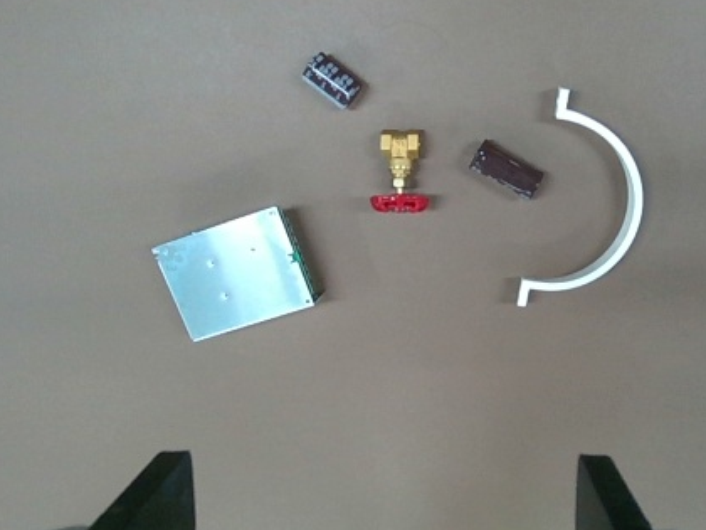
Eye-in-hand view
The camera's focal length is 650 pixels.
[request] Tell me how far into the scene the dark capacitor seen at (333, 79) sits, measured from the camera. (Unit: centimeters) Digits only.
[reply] 56.8
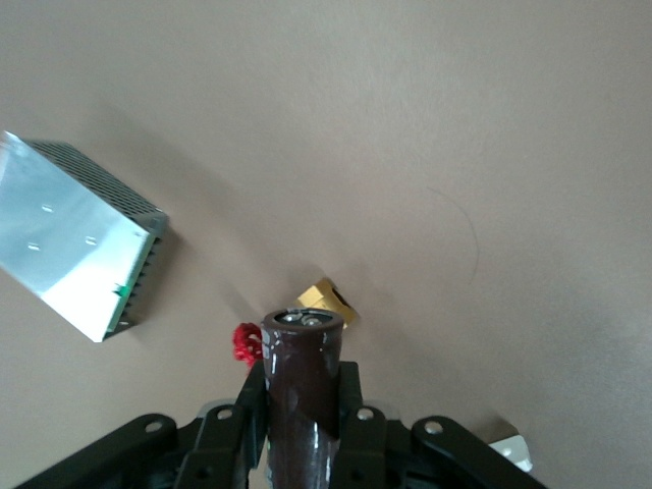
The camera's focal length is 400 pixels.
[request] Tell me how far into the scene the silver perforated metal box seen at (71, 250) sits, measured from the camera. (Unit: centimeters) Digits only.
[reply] 27.6
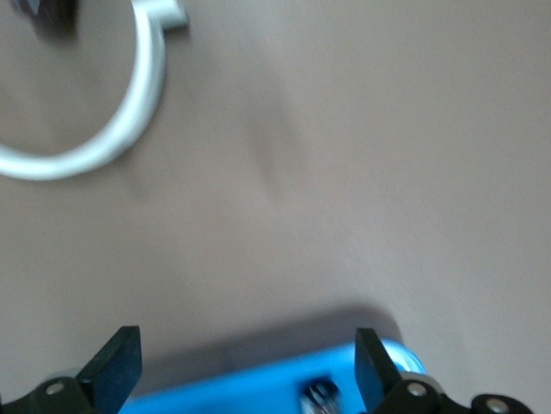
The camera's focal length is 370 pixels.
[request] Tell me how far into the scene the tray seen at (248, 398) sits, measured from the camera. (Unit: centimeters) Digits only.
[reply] 29.1
